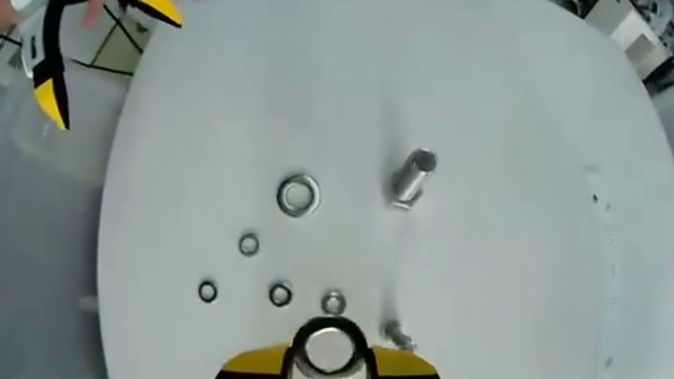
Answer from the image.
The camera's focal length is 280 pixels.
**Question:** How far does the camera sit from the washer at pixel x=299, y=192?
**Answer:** It's about 0.228 meters away.

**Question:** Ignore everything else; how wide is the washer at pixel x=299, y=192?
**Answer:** I'd put it at 0.035 meters.

